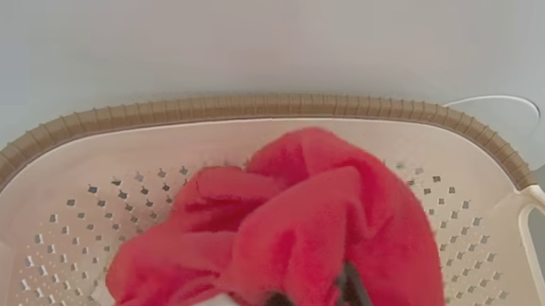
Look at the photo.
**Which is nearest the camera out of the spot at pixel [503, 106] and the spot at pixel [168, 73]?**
spot at pixel [168, 73]

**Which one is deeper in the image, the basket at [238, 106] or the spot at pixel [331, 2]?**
basket at [238, 106]

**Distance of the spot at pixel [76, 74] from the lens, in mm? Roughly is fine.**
260

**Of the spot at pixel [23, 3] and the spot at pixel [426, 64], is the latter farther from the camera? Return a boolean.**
True

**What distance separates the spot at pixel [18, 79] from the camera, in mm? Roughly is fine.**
260

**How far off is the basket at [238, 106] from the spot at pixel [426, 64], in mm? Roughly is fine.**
114

